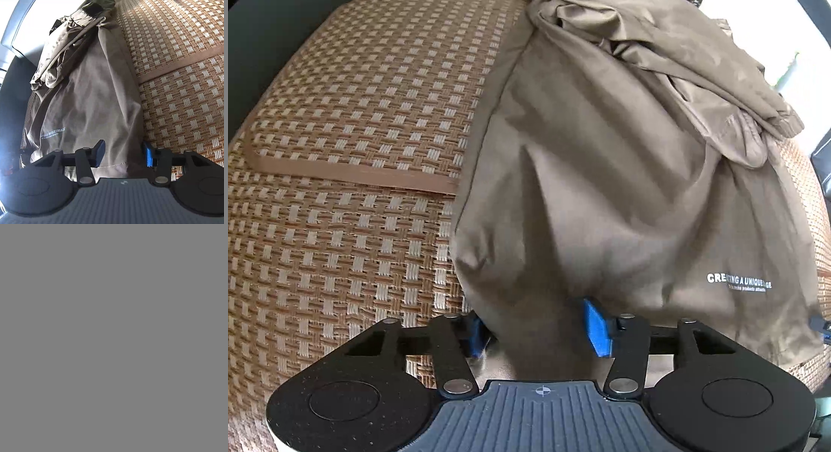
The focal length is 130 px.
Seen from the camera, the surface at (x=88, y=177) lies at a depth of 6.1 centimeters.
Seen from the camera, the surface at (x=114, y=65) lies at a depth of 19.8 centimeters.
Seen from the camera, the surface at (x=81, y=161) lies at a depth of 8.0 centimeters.
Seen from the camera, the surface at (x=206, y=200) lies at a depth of 3.3 centimeters.
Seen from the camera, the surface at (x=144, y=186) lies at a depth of 5.2 centimeters.
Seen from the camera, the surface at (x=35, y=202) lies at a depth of 3.8 centimeters.
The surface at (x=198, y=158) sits 7.3 centimeters from the camera.
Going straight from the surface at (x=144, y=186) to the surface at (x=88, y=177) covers 2.9 centimeters.
